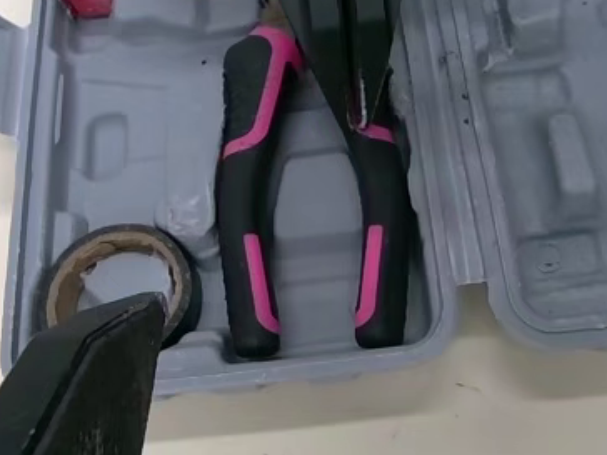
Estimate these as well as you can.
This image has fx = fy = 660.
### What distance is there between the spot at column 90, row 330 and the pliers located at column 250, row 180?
0.109 m

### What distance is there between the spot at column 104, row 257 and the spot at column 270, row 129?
0.060 m

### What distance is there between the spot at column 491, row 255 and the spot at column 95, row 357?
0.114 m

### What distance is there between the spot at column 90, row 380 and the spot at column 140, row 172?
0.140 m

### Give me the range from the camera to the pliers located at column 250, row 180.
0.184 m

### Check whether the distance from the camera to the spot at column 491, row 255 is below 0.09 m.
no

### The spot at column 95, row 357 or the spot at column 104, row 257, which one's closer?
the spot at column 95, row 357

